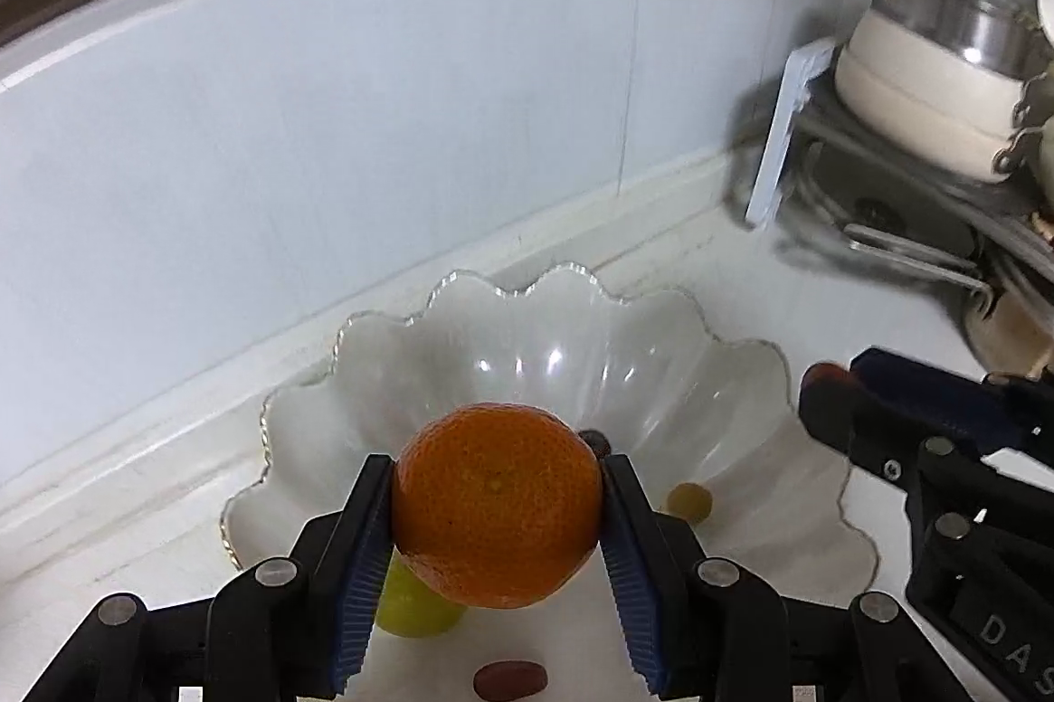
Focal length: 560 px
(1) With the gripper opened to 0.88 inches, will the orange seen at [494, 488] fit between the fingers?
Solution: no
